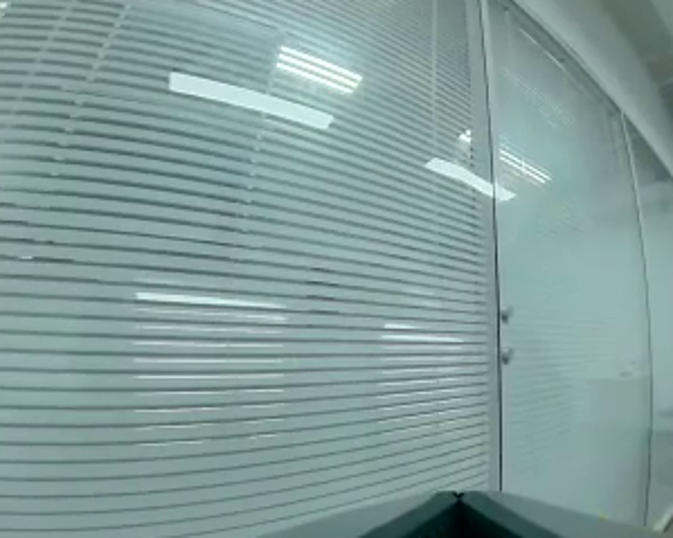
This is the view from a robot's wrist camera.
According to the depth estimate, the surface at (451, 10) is 87 cm from the camera.
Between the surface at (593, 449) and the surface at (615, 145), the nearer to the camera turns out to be the surface at (593, 449).
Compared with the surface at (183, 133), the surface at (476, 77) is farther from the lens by 31 cm.
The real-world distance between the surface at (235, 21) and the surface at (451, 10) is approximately 66 cm.
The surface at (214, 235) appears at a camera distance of 53 cm.
